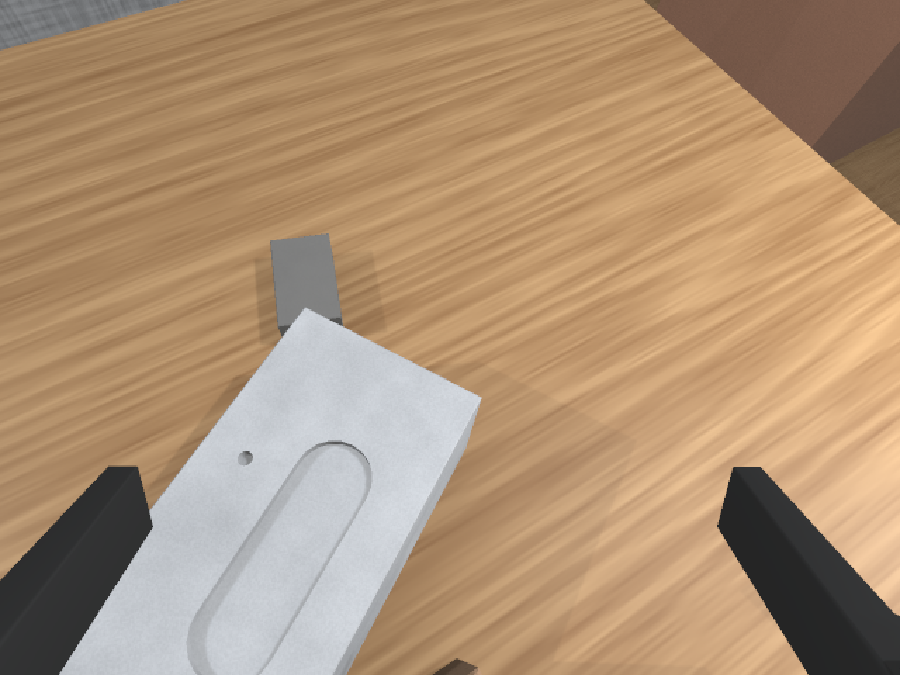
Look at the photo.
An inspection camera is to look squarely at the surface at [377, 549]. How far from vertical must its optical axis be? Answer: 0 deg
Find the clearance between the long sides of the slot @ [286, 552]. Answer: 2.8 cm
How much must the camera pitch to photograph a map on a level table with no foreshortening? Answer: 28 deg
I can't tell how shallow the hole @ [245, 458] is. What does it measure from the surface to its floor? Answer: 0.5 cm
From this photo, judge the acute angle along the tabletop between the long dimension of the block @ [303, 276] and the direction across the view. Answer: 78 deg
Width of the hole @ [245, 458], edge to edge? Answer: 0.5 cm
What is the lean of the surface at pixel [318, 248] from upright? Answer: 90 deg
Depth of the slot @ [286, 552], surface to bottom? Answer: 0.4 cm
